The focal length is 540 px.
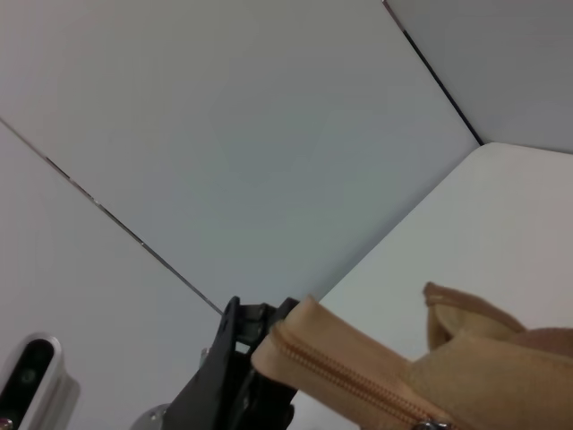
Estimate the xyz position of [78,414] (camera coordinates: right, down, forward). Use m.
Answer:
(-0.267, 0.247, 0.683)

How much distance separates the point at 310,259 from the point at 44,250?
0.322m

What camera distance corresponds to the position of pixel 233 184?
0.663 m

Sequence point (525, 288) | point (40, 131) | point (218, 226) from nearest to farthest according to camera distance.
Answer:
point (525, 288), point (40, 131), point (218, 226)

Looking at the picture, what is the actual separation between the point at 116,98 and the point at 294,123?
0.676ft

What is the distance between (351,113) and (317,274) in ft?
0.716

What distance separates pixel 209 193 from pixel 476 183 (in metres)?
0.325

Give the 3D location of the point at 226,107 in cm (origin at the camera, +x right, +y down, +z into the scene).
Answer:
(-7.8, -12.7, 63.5)

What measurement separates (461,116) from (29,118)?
521 millimetres

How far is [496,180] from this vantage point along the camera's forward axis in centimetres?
63.7

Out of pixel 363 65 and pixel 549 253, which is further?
pixel 363 65

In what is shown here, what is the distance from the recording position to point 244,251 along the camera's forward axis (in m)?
0.691

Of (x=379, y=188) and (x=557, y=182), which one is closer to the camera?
(x=557, y=182)

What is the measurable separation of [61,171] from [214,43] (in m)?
0.220

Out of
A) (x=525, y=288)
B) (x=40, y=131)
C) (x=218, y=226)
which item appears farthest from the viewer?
(x=218, y=226)

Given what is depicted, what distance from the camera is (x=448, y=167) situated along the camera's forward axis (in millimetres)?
747

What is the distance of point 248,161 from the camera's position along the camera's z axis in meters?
0.661

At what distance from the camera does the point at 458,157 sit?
747 millimetres

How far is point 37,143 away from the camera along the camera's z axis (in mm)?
583

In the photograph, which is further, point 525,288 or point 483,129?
point 483,129

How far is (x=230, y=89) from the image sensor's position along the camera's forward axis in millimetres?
631

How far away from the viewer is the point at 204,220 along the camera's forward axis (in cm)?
66.4

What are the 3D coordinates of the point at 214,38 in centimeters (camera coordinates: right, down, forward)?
(-8.7, -19.9, 61.0)
